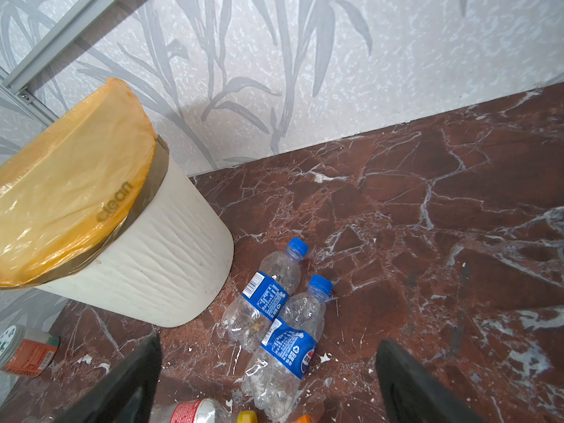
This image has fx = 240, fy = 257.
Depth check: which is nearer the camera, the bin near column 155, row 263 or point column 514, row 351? point column 514, row 351
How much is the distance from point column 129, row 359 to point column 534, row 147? 48.8 centimetres
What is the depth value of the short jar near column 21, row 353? 44.2 centimetres
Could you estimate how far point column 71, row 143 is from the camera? 20.8 centimetres
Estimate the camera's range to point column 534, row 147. 34.6 centimetres
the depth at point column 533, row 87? 41.8 centimetres
